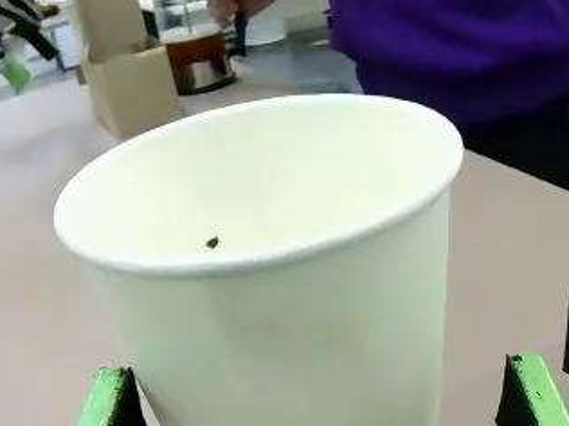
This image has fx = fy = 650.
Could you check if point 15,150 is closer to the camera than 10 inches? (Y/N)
N
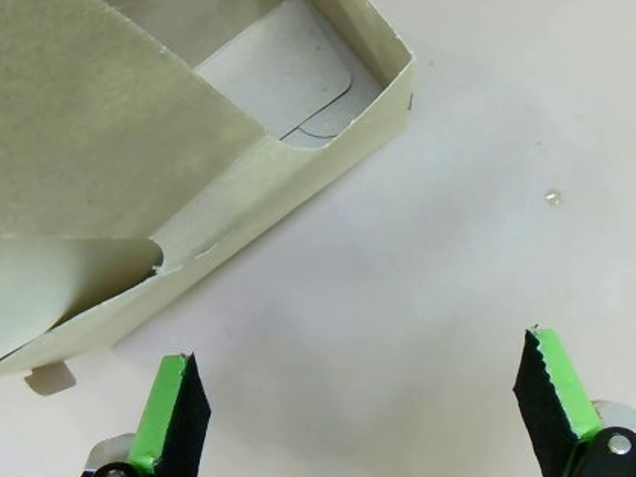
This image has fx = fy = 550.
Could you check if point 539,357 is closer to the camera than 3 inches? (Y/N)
N
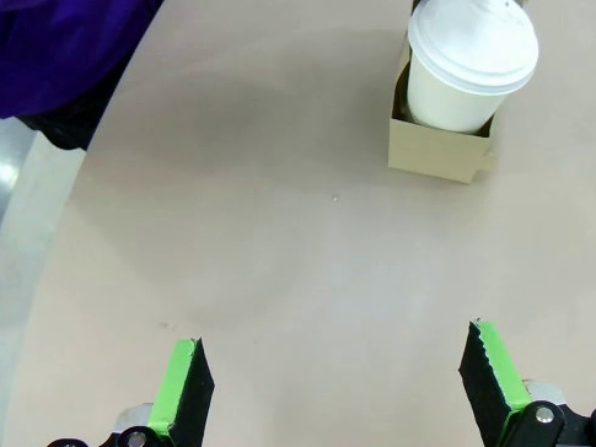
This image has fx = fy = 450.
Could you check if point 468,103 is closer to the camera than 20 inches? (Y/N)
Y
